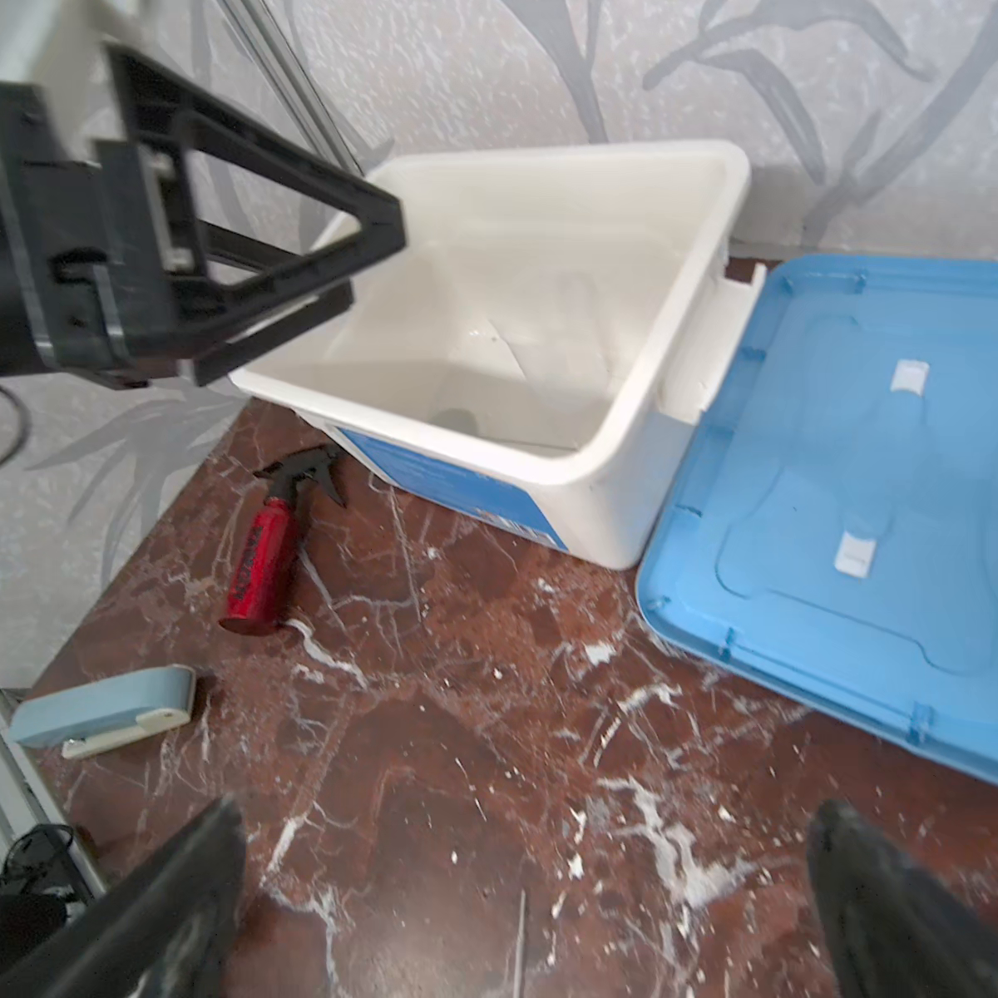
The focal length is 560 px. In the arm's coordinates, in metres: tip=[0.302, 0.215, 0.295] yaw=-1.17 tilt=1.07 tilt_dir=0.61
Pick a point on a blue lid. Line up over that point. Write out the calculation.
Blue lid: at (896, 542)
Where the gripper would land: (693, 864)
Error right in the picture ≈ 0.155 m
Error up in the picture ≈ 0.161 m
Picture right, in the arm's axes = (cos(yaw), sin(yaw)) = (cos(-1.17), sin(-1.17)) = (0.390, -0.921)
Picture up, in the arm's axes = (-sin(yaw), cos(yaw)) = (0.921, 0.390)
Move = error right · picture right + error up · picture up = 0.155 · (0.390, -0.921) + 0.161 · (0.921, 0.390) = (0.209, -0.080) m
Goal = tip + move = (0.302, 0.215) + (0.209, -0.080) = (0.511, 0.135) m
Length of the move = √(0.209² + (-0.080)²) = 0.224 m
Lined up already (within 0.02 m)? 0.224 ≥ 0.02, so no
